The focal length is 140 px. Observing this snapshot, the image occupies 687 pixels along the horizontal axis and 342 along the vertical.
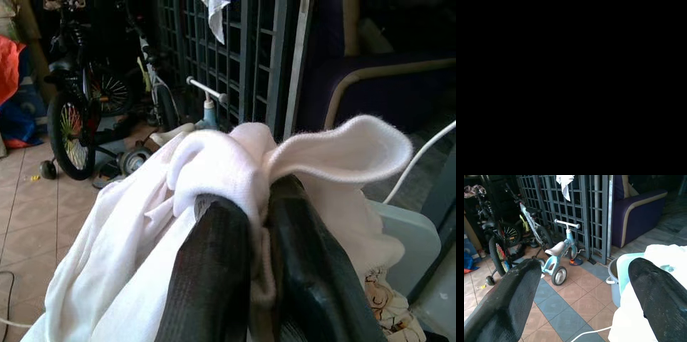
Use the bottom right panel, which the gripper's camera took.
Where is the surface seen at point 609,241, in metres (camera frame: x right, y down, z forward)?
(0.318, -0.161, 1.353)

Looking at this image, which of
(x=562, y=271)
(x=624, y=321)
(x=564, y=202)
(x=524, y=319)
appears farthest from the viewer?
(x=564, y=202)

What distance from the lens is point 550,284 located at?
1.255 meters

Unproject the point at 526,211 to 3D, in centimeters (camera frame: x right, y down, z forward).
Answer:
(-54.7, -51.6, 153.3)

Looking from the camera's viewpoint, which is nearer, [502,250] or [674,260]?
[674,260]

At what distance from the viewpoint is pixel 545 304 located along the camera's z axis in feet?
3.557

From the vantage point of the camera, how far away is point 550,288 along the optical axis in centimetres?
121.8

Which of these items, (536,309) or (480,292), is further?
(480,292)

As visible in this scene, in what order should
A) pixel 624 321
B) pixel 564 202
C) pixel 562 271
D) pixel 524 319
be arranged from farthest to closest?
pixel 564 202, pixel 562 271, pixel 624 321, pixel 524 319

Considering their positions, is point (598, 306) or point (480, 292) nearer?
point (598, 306)

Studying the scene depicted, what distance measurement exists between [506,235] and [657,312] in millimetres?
1910

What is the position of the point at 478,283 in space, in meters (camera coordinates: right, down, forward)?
(-0.959, 0.245, 1.356)

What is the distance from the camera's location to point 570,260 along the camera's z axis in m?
1.440

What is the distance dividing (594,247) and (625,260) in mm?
987

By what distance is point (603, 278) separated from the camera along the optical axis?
124.3 centimetres

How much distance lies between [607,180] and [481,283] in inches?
56.88

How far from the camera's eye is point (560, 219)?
5.344ft

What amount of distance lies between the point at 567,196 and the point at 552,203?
1.076 ft

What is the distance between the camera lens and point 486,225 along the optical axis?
1229mm

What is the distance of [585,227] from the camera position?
4.364 feet

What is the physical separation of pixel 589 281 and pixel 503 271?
2.350 ft

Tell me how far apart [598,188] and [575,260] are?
0.690 meters

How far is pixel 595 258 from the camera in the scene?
1.421 metres
